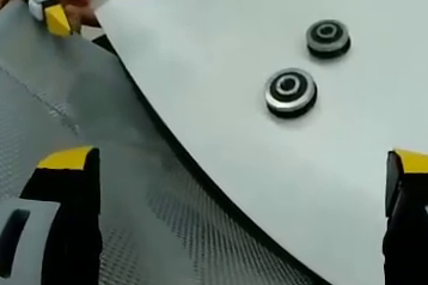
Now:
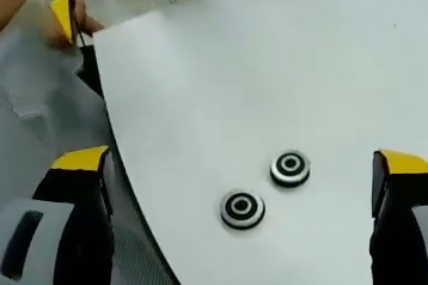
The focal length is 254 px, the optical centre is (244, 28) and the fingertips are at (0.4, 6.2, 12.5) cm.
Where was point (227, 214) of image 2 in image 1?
[273, 99]
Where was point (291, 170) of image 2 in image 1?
[328, 37]
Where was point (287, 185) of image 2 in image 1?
[328, 55]
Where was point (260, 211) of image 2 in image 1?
[311, 87]
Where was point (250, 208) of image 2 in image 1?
[299, 86]
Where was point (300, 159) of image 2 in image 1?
[336, 26]
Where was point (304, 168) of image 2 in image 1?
[342, 34]
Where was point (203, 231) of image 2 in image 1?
[250, 133]
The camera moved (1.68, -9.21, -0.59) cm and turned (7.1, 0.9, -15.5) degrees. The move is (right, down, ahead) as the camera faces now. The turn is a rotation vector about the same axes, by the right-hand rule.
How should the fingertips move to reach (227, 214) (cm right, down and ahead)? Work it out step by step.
Same point in image 1: (273, 99)
Lens distortion: too large to triangulate
Depth ≈ 19.8 cm
Right of the camera ≈ -1.6 cm
Down from the camera ≈ 18.0 cm
Offset = (right, down, depth) - fingertips = (-1.6, 18.0, 19.8) - (0.4, 6.2, 12.5) = (-2.0, 11.8, 7.3) cm
Between the fingers? no
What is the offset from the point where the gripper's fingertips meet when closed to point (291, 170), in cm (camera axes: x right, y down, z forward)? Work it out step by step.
Same point in image 1: (328, 37)
Lens distortion: too large to triangulate
Depth ≈ 23.5 cm
Right of the camera ≈ 4.9 cm
Down from the camera ≈ 14.9 cm
Offset = (right, down, depth) - fingertips = (4.9, 14.9, 23.5) - (0.4, 6.2, 12.5) = (4.5, 8.7, 11.0) cm
Between the fingers? no
